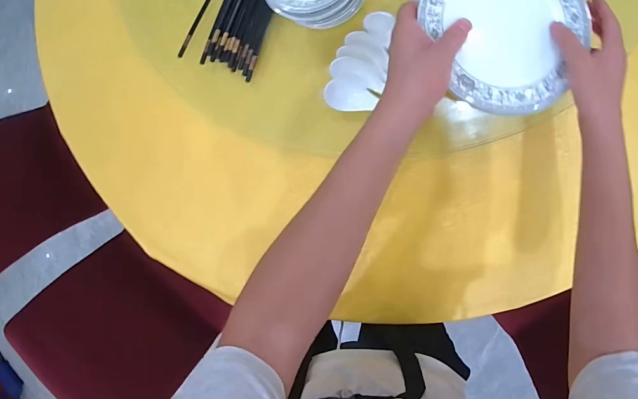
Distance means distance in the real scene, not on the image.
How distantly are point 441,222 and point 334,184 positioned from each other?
0.942 feet

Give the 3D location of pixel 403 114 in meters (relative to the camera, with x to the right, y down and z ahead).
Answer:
(0.072, -0.074, 0.328)

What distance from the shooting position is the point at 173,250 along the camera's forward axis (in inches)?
27.18

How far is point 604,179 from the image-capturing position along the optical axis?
299 millimetres

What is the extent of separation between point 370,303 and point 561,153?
0.384 m

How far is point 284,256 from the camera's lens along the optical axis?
0.318m

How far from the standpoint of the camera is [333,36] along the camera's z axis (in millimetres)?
516

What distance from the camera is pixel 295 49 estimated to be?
21.07 inches

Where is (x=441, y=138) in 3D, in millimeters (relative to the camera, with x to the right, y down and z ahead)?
(173, -88, 535)

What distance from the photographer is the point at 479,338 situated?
56.66 inches

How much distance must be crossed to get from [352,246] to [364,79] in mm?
250

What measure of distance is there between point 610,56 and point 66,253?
8.086ft

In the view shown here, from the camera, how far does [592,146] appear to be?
30.7cm

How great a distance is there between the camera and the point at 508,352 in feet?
4.805

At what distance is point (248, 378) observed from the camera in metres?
0.264

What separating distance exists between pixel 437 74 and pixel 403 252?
0.322 meters

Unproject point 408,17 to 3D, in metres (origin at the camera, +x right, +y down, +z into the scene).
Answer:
(0.080, -0.176, 0.341)

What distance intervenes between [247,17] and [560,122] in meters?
0.480
